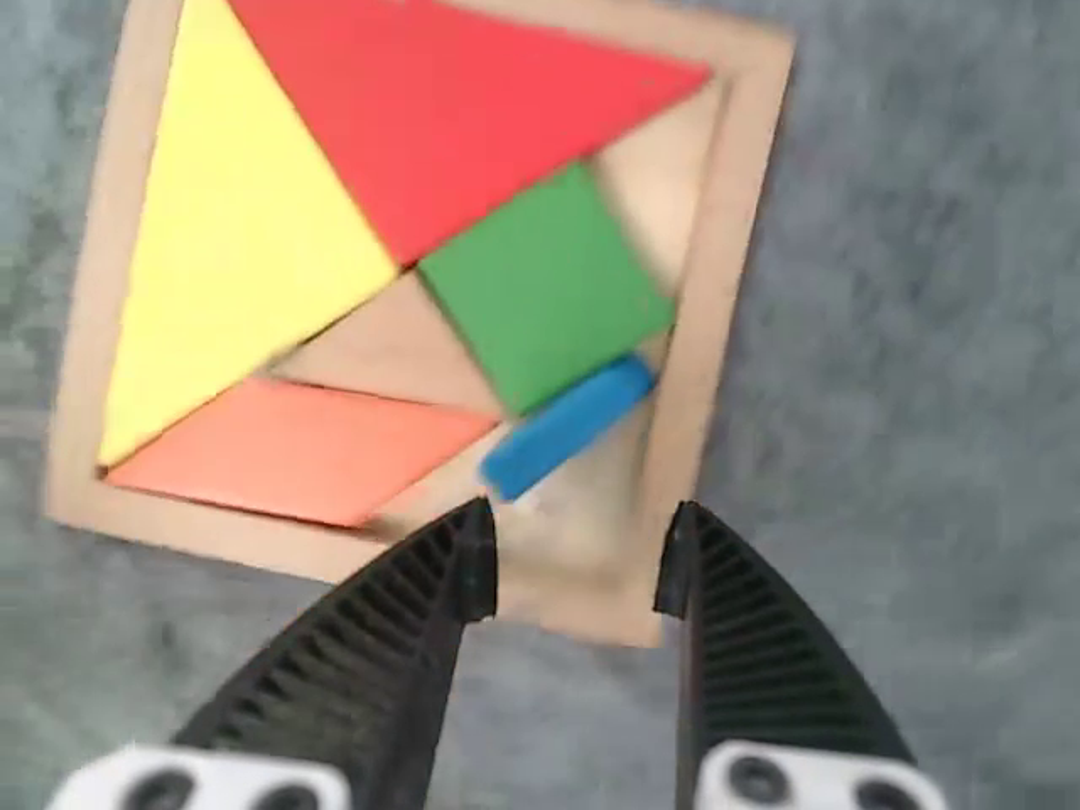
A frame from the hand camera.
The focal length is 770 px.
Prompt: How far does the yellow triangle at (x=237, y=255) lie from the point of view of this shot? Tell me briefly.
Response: The yellow triangle at (x=237, y=255) sits about 0.158 meters away.

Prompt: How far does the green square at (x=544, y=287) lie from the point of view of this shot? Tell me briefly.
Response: The green square at (x=544, y=287) sits about 0.155 meters away.

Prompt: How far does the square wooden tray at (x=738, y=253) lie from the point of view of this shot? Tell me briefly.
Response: The square wooden tray at (x=738, y=253) sits about 0.153 meters away.

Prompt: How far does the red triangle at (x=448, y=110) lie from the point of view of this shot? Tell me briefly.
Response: The red triangle at (x=448, y=110) sits about 0.155 meters away.

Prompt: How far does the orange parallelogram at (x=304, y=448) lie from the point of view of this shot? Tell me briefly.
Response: The orange parallelogram at (x=304, y=448) sits about 0.160 meters away.

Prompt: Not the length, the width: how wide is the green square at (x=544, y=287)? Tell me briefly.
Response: That'd be about 0.040 meters.

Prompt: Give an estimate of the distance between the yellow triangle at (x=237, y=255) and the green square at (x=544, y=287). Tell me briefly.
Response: The distance is about 0.064 meters.

